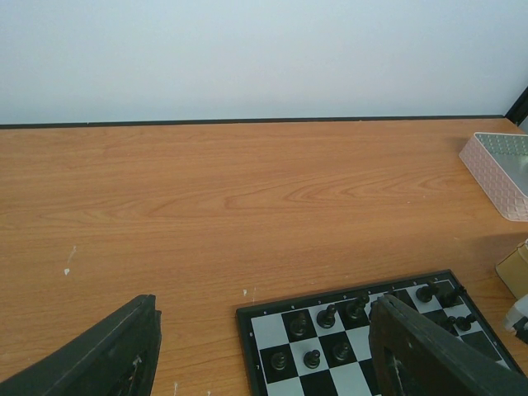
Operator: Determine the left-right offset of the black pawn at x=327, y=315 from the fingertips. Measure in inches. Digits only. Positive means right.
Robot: 2.5
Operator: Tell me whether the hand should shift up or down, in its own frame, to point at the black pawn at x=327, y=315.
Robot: down
